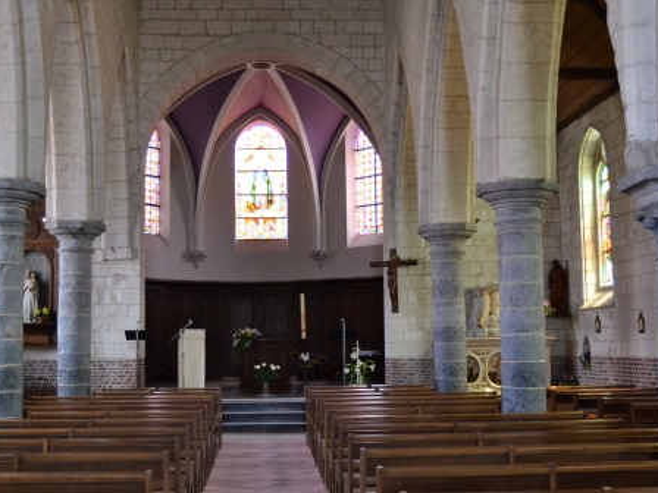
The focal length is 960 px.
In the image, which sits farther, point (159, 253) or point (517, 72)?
point (159, 253)

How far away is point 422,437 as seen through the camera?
7005 millimetres

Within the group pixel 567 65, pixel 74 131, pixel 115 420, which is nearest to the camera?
pixel 115 420

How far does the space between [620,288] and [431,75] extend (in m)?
5.89

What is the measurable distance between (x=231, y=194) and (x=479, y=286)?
9.14m

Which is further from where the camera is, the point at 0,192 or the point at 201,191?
the point at 201,191

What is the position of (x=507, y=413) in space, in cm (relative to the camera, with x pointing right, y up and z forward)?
(170, -159, 927)

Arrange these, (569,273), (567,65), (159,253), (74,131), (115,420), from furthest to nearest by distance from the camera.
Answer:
(159,253), (569,273), (567,65), (74,131), (115,420)

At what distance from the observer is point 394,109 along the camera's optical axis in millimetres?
17412

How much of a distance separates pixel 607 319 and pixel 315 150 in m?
9.93

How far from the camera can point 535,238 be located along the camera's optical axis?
9.92m

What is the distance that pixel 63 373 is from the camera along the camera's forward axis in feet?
43.7

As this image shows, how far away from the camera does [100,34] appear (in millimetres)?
13513

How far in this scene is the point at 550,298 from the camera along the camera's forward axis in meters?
19.8

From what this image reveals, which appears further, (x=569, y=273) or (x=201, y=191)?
(x=201, y=191)

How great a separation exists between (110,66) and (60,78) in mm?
1568

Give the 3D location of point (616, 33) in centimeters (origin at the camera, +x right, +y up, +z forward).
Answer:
(190, 141, 647)

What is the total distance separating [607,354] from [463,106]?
6564mm

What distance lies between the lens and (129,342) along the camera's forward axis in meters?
17.4

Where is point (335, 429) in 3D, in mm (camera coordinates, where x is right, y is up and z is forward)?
(60, -1692, 8919)

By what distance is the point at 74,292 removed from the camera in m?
13.5

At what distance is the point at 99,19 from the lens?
43.9ft

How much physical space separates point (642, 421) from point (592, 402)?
2.23m
